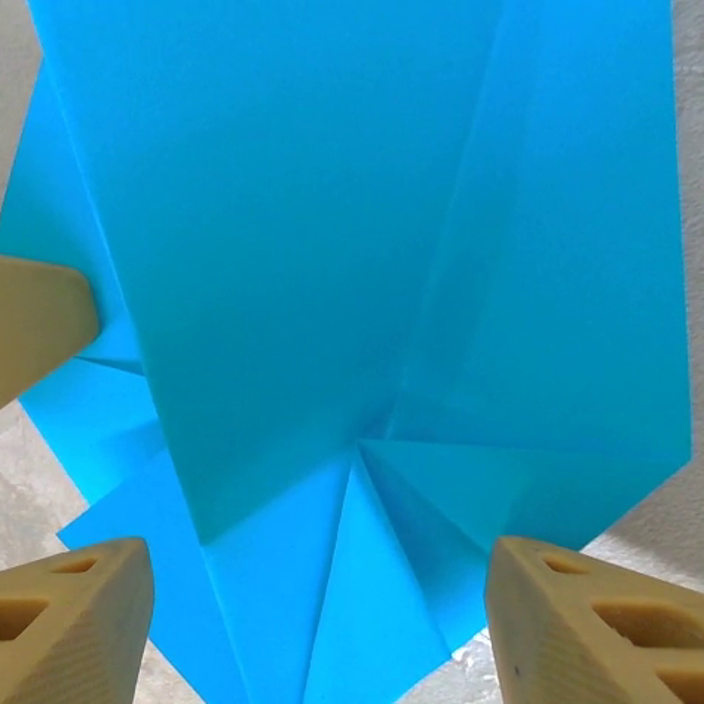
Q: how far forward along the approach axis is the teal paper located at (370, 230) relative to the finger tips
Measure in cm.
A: Approx. 2.0 centimeters.
